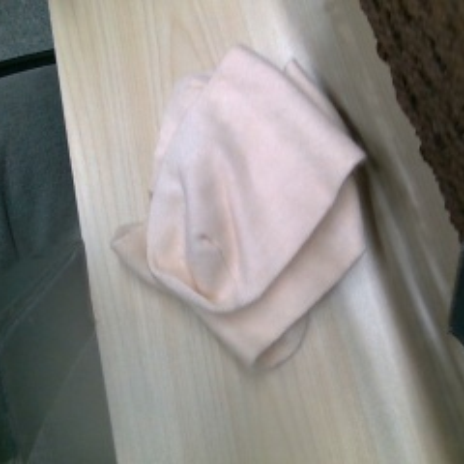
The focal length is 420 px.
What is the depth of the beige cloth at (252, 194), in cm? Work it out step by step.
Actual span ≈ 10.9 cm
Edges: (182, 299), (321, 94)
Span in pixels = √((321 − 182)² + (299 − 94)²) = 248 px
Distance from the camera = focal length × actual span / span in pixels = 420 × 10.9 / 248 = 18.5 cm
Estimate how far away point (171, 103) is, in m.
0.218
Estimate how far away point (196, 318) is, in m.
0.188
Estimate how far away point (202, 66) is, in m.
0.219
